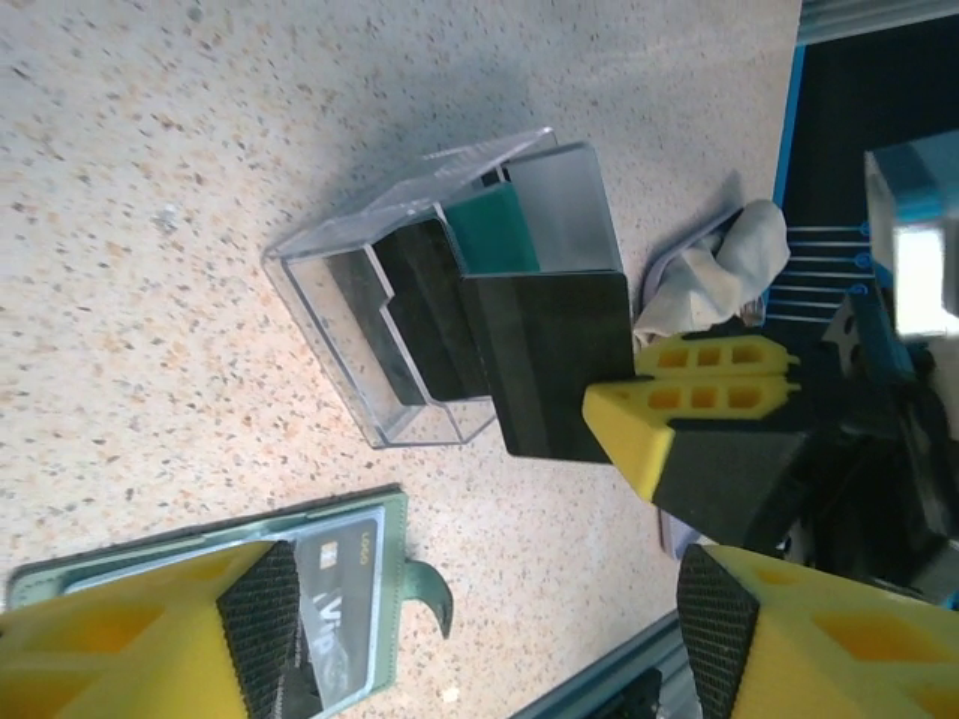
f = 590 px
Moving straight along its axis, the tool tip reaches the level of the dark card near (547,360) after 11 centimeters.
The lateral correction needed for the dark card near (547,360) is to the right.
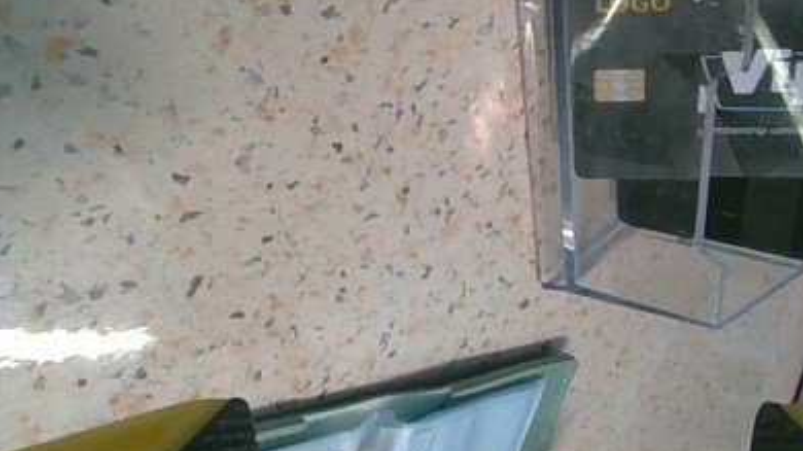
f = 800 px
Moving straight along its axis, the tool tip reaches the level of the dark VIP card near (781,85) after 10 centimeters.
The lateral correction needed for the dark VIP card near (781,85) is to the right.
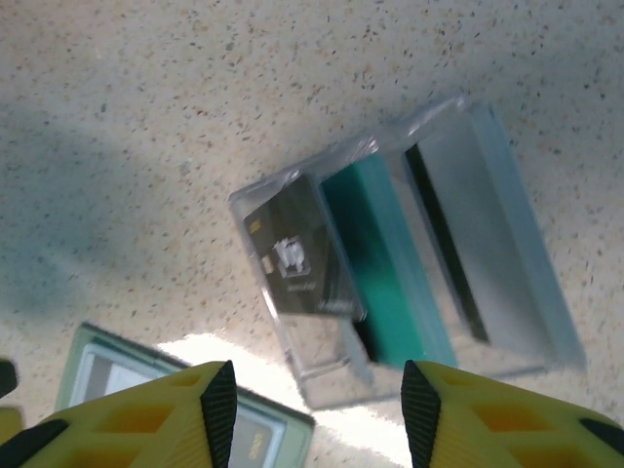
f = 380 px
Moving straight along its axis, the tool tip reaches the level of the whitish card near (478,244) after 5 centimeters.
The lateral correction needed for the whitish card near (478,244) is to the right.
